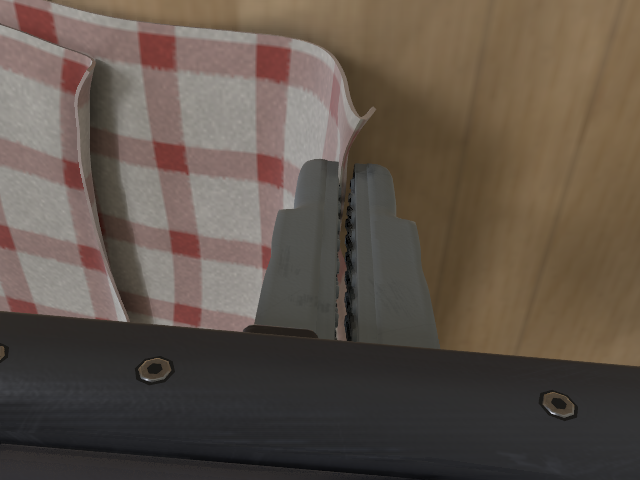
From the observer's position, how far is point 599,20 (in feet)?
0.622

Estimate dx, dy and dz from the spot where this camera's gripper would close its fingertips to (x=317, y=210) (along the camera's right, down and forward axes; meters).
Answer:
(-0.007, 0.007, -0.031)

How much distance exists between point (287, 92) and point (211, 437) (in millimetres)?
153

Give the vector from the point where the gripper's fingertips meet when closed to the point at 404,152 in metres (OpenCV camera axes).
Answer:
(0.025, -0.020, 0.054)

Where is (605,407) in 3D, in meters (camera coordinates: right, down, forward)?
(0.036, 0.021, 0.072)

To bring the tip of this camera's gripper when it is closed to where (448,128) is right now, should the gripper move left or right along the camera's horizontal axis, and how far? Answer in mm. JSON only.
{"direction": "right", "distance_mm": 41}

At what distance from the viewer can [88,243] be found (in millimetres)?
240

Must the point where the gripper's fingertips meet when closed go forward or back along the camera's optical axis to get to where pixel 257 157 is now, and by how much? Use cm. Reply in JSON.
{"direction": "forward", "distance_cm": 5.4}

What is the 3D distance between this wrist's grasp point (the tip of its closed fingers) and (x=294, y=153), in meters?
0.049

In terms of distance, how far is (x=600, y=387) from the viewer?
7.5 cm

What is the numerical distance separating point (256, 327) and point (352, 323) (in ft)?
0.070

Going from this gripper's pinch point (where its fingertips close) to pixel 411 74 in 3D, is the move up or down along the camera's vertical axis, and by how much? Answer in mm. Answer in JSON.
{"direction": "up", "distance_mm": 45}

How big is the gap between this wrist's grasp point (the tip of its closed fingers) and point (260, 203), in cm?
7.1

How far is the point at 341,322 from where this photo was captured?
0.177m

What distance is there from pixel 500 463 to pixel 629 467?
15 mm

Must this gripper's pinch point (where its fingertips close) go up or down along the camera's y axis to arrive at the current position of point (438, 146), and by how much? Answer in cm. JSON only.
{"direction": "up", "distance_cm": 2.2}

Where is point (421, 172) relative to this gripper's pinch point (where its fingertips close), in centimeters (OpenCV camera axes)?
(3.3, -1.3, 5.8)

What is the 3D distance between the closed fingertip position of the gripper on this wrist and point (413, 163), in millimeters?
65

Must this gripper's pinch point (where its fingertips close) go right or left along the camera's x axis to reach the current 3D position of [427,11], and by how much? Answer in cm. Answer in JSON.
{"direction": "right", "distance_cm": 2.9}

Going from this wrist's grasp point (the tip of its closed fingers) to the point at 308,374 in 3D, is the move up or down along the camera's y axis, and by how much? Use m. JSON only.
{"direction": "down", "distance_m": 0.030}
